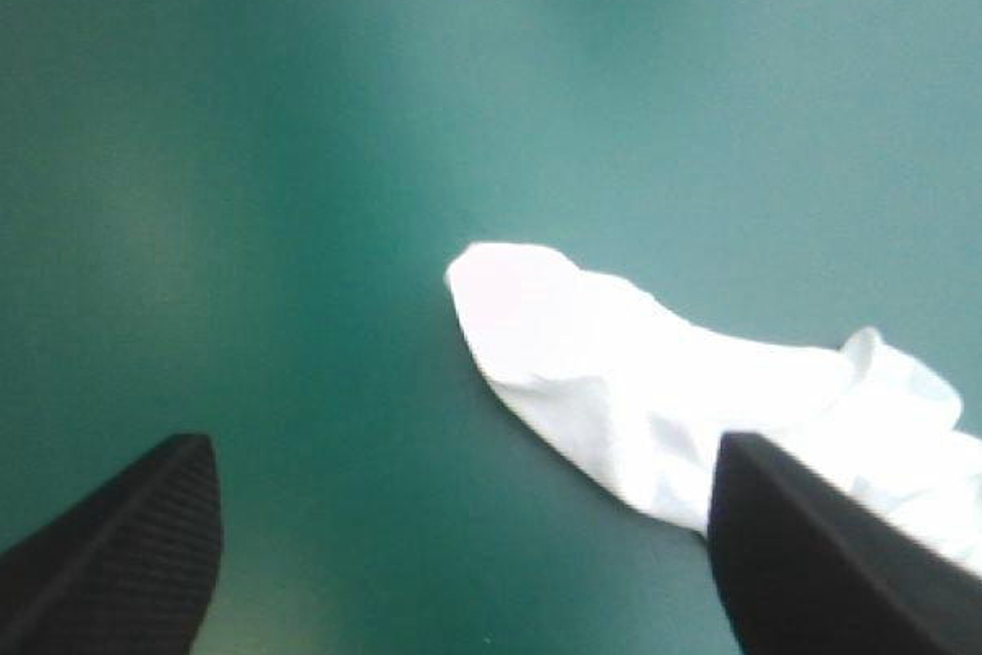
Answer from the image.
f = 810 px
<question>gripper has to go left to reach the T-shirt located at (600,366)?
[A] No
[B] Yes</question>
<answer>A</answer>
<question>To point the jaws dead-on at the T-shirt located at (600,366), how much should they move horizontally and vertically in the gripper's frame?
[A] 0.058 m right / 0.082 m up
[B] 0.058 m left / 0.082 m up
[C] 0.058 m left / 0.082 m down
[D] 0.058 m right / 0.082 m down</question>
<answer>D</answer>
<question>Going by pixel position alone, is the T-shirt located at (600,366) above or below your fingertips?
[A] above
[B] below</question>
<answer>A</answer>
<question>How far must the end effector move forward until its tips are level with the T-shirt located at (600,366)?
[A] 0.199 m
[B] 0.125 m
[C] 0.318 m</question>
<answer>A</answer>
